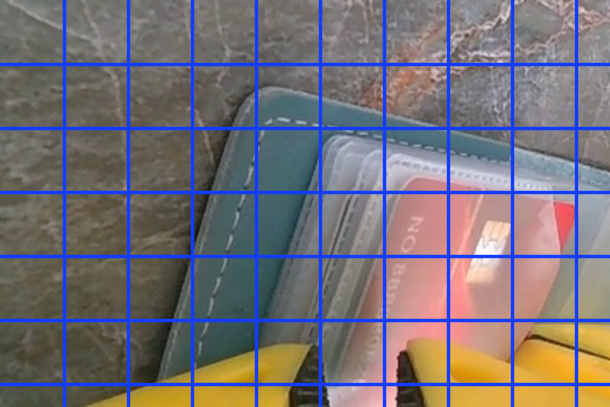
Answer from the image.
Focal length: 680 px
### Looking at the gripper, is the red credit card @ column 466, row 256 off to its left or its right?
right

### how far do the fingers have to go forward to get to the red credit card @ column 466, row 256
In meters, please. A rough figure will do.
0.02

